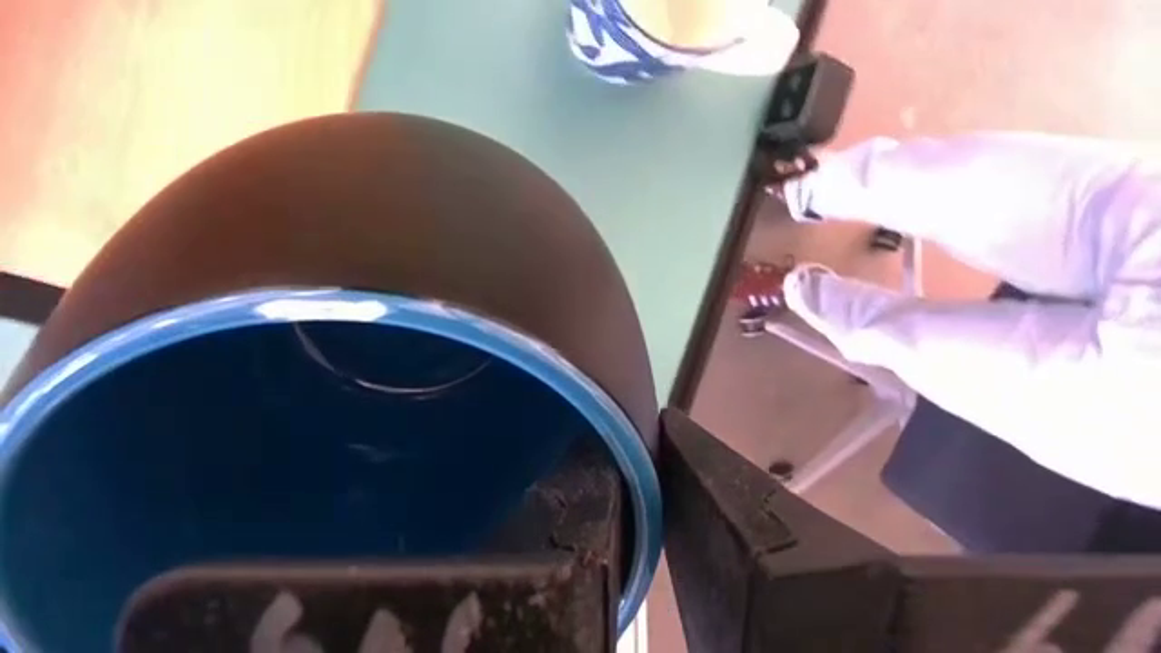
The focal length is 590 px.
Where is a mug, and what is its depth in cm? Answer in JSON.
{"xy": [639, 42], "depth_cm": 26.5}
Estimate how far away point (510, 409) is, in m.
0.15
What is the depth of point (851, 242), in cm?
136.8
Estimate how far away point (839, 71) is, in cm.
34.2
